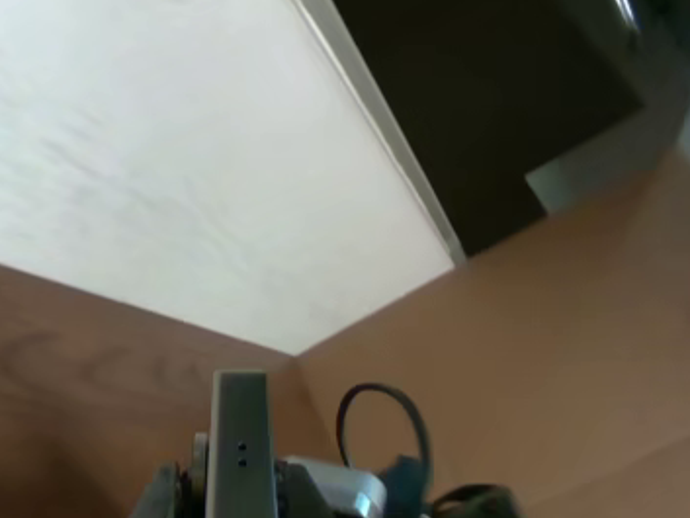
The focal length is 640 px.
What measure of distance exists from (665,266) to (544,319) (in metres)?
0.20

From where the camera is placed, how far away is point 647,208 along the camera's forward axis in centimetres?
112.4

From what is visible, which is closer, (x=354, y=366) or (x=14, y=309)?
(x=14, y=309)

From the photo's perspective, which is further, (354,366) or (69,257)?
(354,366)

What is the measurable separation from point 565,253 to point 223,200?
2.312ft

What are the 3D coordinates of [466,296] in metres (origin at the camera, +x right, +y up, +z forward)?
(0.212, -0.067, 1.190)

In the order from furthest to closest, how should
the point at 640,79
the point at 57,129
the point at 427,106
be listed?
the point at 640,79 → the point at 427,106 → the point at 57,129

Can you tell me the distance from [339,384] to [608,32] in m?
0.72

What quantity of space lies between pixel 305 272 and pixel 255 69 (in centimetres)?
45.0

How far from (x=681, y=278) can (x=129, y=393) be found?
0.87 metres

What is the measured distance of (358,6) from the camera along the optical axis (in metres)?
0.62

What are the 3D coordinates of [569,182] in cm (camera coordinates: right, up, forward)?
(39.4, 13.6, 120.7)

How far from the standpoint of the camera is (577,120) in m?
1.08

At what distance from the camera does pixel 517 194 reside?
120.5 centimetres

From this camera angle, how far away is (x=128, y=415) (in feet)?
2.08

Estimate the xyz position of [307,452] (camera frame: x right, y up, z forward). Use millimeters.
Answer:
(-64, -320, 1048)

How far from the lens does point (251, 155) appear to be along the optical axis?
60.9cm

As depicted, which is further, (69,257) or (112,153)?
(69,257)

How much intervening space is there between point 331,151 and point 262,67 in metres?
0.17

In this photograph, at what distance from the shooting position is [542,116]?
1.01m

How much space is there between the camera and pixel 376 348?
1.21 m

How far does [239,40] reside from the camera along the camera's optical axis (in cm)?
47.5

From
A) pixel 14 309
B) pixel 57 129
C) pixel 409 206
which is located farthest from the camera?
pixel 409 206
